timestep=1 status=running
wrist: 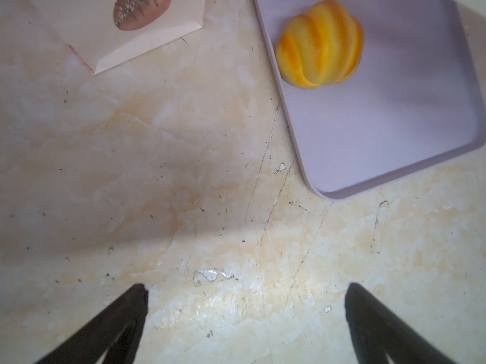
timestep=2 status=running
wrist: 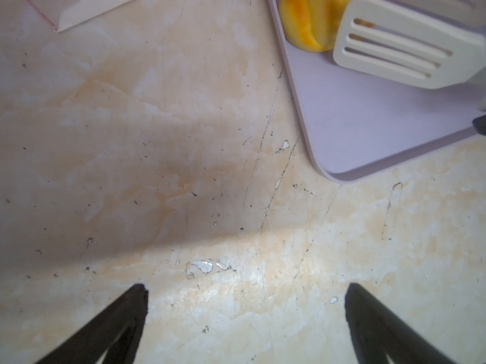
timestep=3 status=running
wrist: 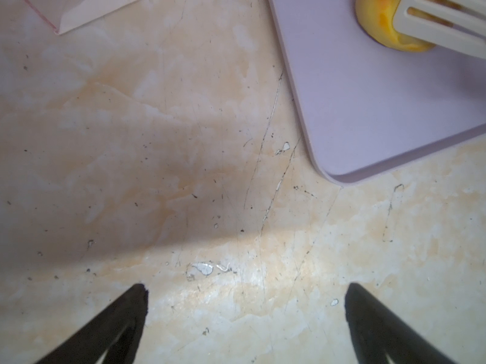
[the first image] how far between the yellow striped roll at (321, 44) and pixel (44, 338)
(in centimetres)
roughly 31.3 cm

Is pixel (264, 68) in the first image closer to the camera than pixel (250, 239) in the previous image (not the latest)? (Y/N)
N

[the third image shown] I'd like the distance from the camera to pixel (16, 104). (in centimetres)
roughly 14.3 cm

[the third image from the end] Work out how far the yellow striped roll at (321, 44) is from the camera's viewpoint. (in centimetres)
roughly 17.6 cm

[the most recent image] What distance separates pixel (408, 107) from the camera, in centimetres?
roughly 20.3 cm

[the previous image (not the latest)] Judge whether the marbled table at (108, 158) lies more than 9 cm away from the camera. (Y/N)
Y

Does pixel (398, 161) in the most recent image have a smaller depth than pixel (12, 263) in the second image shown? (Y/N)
N

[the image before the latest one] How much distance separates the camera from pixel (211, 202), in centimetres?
roughly 16.9 cm

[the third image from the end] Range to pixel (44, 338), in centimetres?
roughly 16.0 cm

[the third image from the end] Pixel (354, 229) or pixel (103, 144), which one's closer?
pixel (103, 144)

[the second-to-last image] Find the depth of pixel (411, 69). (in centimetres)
roughly 14.8 cm

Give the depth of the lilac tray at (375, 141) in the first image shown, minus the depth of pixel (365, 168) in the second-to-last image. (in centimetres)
3.8 cm

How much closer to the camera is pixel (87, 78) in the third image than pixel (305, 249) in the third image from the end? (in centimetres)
5.6 cm

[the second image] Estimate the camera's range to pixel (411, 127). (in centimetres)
roughly 20.6 cm

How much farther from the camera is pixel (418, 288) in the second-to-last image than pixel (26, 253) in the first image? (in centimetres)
5.1 cm

